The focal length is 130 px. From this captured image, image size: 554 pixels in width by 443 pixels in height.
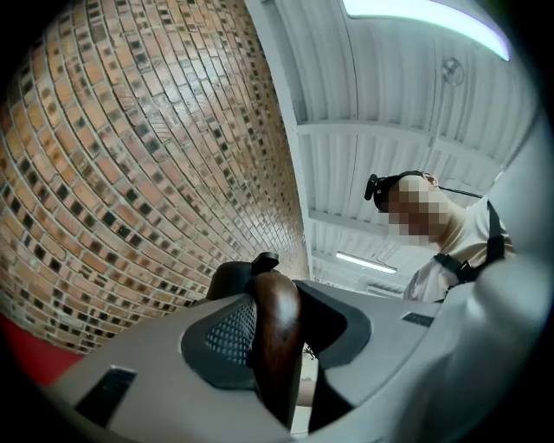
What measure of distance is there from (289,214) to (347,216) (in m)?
1.272

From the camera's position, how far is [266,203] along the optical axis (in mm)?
1098

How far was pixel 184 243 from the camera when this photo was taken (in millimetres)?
577

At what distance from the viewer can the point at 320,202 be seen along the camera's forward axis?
221.7 cm

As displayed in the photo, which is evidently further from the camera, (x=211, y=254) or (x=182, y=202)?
(x=211, y=254)

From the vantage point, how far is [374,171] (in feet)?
4.340

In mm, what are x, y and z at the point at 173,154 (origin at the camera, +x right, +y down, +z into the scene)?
(-416, -263, 440)

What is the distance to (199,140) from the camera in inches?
20.34

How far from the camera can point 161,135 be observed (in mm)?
373

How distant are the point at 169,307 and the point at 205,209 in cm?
60.0

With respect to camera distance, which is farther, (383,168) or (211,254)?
(383,168)

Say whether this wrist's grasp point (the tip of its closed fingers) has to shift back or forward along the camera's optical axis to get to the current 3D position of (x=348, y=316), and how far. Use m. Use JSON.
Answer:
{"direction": "back", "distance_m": 0.054}

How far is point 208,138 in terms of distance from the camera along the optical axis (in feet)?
1.799

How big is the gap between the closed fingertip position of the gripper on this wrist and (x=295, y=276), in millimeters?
2809

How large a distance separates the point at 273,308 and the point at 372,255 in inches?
135.46

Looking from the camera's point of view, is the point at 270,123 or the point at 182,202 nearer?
the point at 182,202

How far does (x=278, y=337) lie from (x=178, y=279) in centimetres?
74.6

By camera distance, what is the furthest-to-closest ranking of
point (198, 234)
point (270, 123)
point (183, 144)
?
point (270, 123)
point (198, 234)
point (183, 144)

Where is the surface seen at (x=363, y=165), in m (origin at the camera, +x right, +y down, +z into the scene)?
(1.117, -0.631, 1.360)

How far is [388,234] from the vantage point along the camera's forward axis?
1.701 m

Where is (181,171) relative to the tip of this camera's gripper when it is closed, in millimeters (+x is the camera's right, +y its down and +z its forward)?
(-410, -252, 382)

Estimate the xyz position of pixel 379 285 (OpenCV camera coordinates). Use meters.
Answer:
(3.563, 2.285, 3.326)

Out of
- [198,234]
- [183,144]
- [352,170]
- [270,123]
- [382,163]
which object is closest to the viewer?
[183,144]

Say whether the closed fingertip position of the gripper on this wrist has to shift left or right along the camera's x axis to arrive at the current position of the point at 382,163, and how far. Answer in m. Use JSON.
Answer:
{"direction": "right", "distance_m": 1.271}

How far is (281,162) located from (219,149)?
66.2 centimetres

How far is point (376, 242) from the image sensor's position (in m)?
2.171

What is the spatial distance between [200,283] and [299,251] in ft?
6.155
